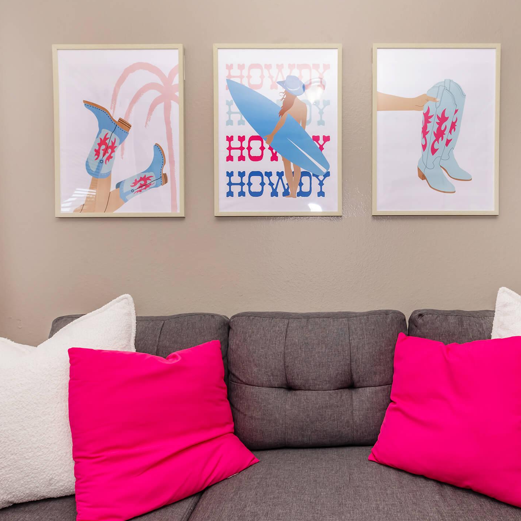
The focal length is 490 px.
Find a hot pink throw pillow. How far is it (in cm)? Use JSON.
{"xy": [149, 431], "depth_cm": 122.5}
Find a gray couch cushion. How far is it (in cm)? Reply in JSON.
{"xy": [480, 323], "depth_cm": 150.6}
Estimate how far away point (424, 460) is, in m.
1.263
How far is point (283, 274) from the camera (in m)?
1.781
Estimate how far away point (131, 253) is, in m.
1.765
